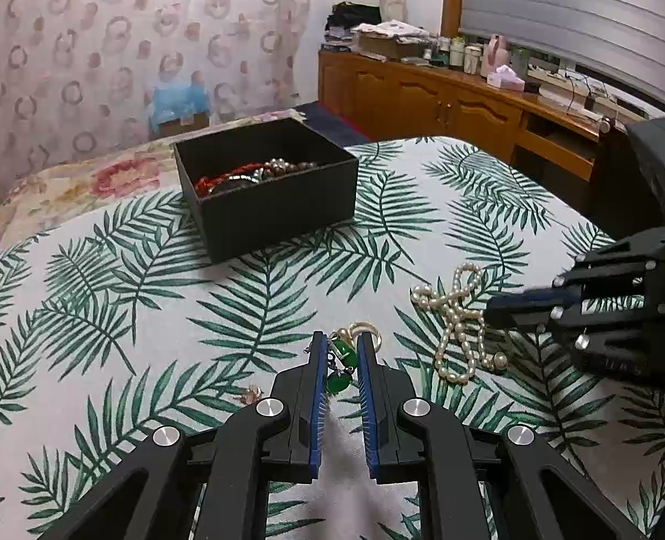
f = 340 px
How far off is the surface at <486, 464> from whoever took this picture? Answer in a sentence.
The depth of the surface at <486, 464> is 64 millimeters.
Find out if the surface at <356, 107> is farther than 4000 millimeters from the camera
no
Is the surface at <259, 120> or the surface at <181, 262> the nearer one? Answer in a sentence.
Weighing the surface at <259, 120> against the surface at <181, 262> for camera distance, the nearer is the surface at <181, 262>.
does the surface at <616, 276> sit further than 300 millimeters away from the lens
no
what is distance of the surface at <520, 186> to the camera
Answer in a sentence.
The range from the camera to the surface at <520, 186> is 360 millimeters.
How far is the surface at <181, 262> from the surface at <259, 120>? Answer in a sentence.
The vector from the surface at <181, 262> to the surface at <259, 120> has a length of 1259 millimeters.
How far back from the lens is the surface at <446, 38>? Answer in a sentence.
The surface at <446, 38> has a depth from the camera of 1506 millimeters.
Give an estimate of the distance between the surface at <520, 186> and the surface at <486, 464>. Answer in a sentence.
The actual distance between the surface at <520, 186> and the surface at <486, 464> is close to 384 millimeters.
